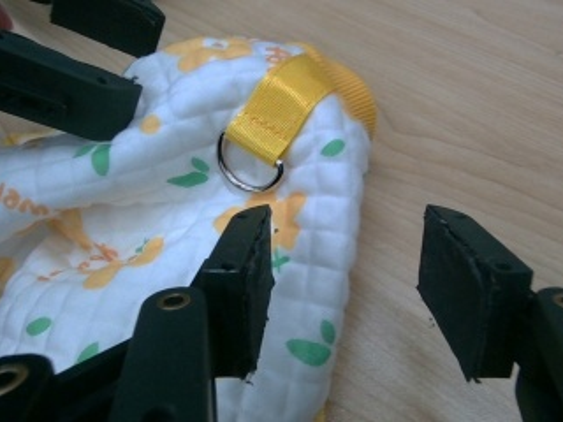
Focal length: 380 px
Say the depth of the spot at pixel x=127, y=83. (Unit: inches)
5.1 in
Guess how far the spot at pixel x=352, y=222 is from the lens. (Unit: inches)
4.4 in
Camera-to-spot at pixel x=23, y=125 range (inches)?
9.7 in
whether the spot at pixel x=296, y=25 is farther from the viewer than the spot at pixel x=467, y=276
Yep
